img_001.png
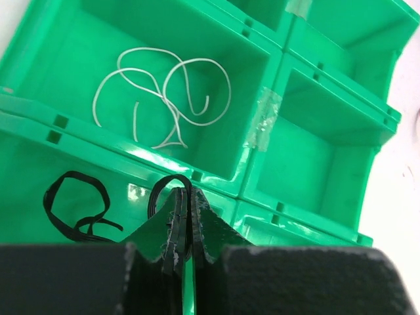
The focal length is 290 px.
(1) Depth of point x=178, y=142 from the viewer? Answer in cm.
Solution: 25.8
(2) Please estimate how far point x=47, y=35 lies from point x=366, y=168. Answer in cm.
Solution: 31.6
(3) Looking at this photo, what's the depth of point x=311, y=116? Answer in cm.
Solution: 29.1
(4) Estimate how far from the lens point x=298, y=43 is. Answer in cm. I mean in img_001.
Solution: 23.0
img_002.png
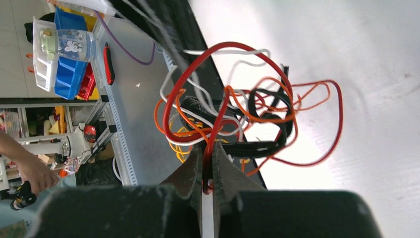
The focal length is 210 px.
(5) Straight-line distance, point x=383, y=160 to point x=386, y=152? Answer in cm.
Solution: 1.0
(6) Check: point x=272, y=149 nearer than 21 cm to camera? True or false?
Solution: true
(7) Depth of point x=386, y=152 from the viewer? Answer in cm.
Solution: 25.3
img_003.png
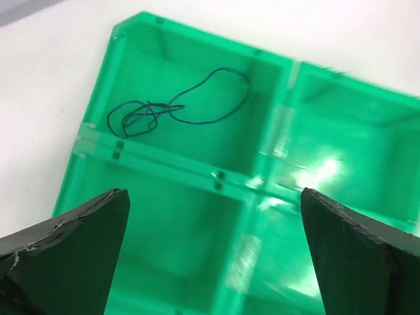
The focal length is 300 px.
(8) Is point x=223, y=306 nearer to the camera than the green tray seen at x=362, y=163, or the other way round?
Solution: point x=223, y=306
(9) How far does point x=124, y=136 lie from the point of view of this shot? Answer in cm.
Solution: 31.9
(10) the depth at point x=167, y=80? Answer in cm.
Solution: 32.8
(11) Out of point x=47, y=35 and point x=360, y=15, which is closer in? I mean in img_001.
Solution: point x=47, y=35
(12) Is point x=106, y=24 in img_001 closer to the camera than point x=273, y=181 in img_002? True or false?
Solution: true
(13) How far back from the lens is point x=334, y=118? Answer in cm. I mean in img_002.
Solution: 28.9
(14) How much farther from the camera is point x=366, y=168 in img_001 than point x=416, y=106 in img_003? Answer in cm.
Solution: 4.8
